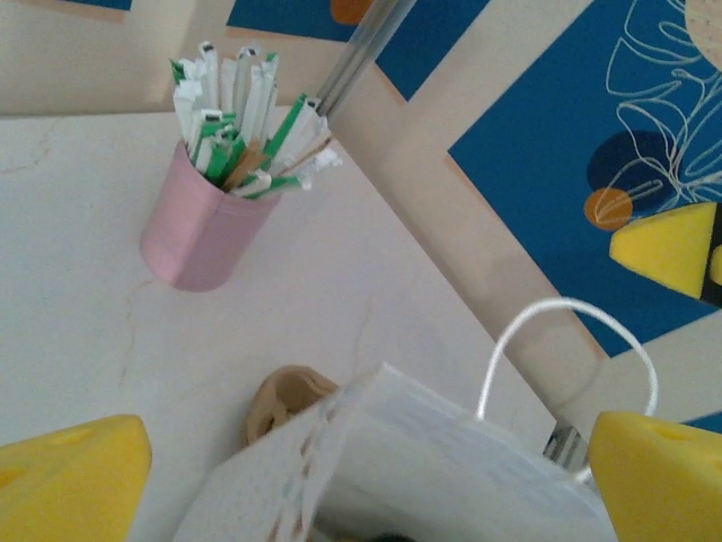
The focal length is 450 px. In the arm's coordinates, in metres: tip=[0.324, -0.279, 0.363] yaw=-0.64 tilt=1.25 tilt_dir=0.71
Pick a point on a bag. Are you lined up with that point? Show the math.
Bag: at (381, 457)
Spot straight below the gripper: below the image
Gap right in the image ≈ 0.119 m
Gap up in the image ≈ 0.066 m
Image right, in the arm's axes = (cos(yaw), sin(yaw)) = (cos(-0.64), sin(-0.64)) = (0.802, -0.597)
Image up, in the arm's axes = (-sin(yaw), cos(yaw)) = (0.597, 0.802)
Move = gap right * image right + gap up * image up = 0.119 * (0.802, -0.597) + 0.066 * (0.597, 0.802) = (0.135, -0.018) m
Goal = tip + move = (0.324, -0.279) + (0.135, -0.018) = (0.459, -0.297) m
Distance to move = sqrt(0.135^2 + (-0.018)^2) = 0.136 m
Lined up (within 0.02 m)? 0.136 >= 0.02, so no
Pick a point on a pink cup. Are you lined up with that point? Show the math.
Pink cup: at (201, 228)
Spot straight below the gripper: below the image
Gap right in the image ≈ -0.026 m
Gap up in the image ≈ 0.260 m
Image right, in the arm's axes = (cos(yaw), sin(yaw)) = (cos(-0.64), sin(-0.64)) = (0.802, -0.597)
Image up, in the arm's axes = (-sin(yaw), cos(yaw)) = (0.597, 0.802)
Move = gap right * image right + gap up * image up = -0.026 * (0.802, -0.597) + 0.260 * (0.597, 0.802) = (0.134, 0.224) m
Goal = tip + move = (0.324, -0.279) + (0.134, 0.224) = (0.458, -0.055) m
Distance to move = sqrt(0.134^2 + 0.224^2) = 0.261 m
Lined up (within 0.02 m)? 0.261 >= 0.02, so no
